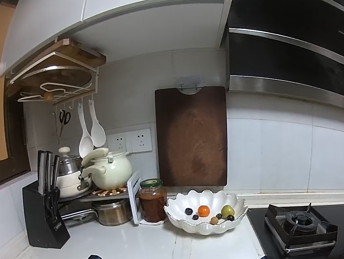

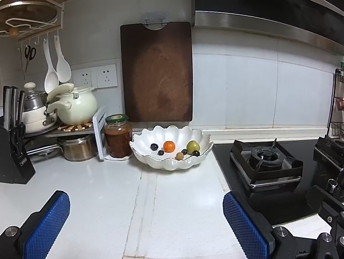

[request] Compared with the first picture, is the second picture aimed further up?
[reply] no
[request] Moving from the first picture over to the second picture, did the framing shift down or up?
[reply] down
